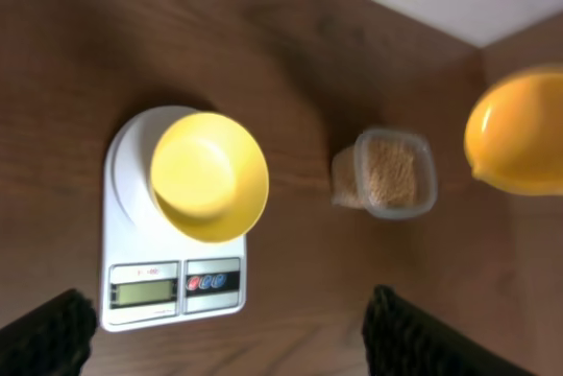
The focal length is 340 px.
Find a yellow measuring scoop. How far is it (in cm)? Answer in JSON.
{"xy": [515, 121], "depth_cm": 19.4}
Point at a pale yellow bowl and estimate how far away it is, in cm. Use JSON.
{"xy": [210, 172], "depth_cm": 35.3}
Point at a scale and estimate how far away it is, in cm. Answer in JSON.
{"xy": [172, 276], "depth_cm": 33.9}
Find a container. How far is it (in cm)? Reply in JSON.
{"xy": [388, 160], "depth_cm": 49.2}
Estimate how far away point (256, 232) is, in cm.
42.0
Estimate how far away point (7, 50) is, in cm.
30.9
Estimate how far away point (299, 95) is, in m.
0.49
